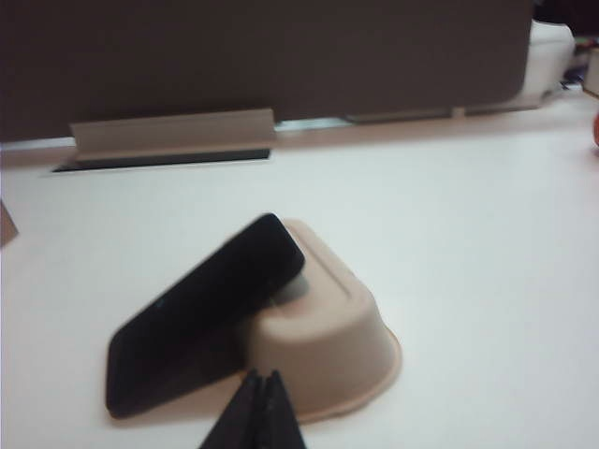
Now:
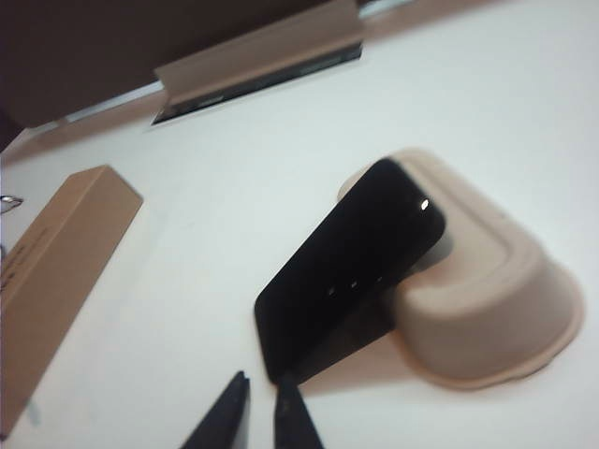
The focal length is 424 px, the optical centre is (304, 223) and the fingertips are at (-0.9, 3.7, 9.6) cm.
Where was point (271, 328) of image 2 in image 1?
[124, 358]
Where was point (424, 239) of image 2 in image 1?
[285, 270]
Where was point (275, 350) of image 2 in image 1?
[122, 378]
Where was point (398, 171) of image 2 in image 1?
[275, 220]
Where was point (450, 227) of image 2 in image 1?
[308, 272]
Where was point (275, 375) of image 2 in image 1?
[114, 404]
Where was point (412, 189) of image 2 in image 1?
[282, 232]
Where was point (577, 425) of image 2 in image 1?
out of view
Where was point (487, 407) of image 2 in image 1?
[311, 437]
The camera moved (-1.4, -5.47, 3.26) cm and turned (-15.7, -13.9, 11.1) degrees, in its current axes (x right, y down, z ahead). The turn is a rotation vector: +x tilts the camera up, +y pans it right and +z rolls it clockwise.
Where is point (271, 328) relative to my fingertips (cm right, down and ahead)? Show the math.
Match in image 1: (124, 358)
Lens distortion: small
Without the rotation = (124, 358) rotated by (15.7, 13.9, -11.1) degrees = (257, 252)
Shift in y = 252 − 328 = -76 px
Pixels from centre = 252 − 223 = 29 px
Depth = (focal length × move down − pixels from centre × move ahead) / shift = (424 × (-5.47) − 29 × 3.26) / (-76) = (-2319.28 − 94.54) / (-76) = -2413.82 / (-76) = 31.8 cm
Right of the camera = (x − centre x) × depth / focal length = (271 − 304) × 31.8 / 424 = -2.5 cm
Down from the camera = (y − centre y) × depth / focal length = (328 − 223) × 31.8 / 424 = 7.9 cm
Offset = (right, down, depth) − fingertips = (-2.5, 7.9, 31.8) − (-0.9, 3.7, 9.6) = (-1.6, 4.2, 22.2) cm
Is that point where the fingertips would close? no
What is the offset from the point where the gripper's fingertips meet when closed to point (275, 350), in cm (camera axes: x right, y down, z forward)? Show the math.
Match in image 1: (122, 378)
Lens distortion: small
Without the rotation = (122, 378) rotated by (15.7, 13.9, -11.1) degrees = (260, 269)
Shift in y = 269 − 350 = -81 px
Pixels from centre = 269 − 223 = 46 px
Depth = (focal length × move down − pixels from centre × move ahead) / shift = (424 × (-5.47) − 46 × 3.26) / (-81) = (-2319.28 − 149.96) / (-81) = -2469.24 / (-81) = 30.5 cm
Right of the camera = (x − centre x) × depth / focal length = (275 − 304) × 30.5 / 424 = -2.1 cm
Down from the camera = (y − centre y) × depth / focal length = (350 − 223) × 30.5 / 424 = 9.1 cm
Offset = (right, down, depth) − fingertips = (-2.1, 9.1, 30.5) − (-0.9, 3.7, 9.6) = (-1.2, 5.4, 20.9) cm
Is that point where the fingertips would close? no
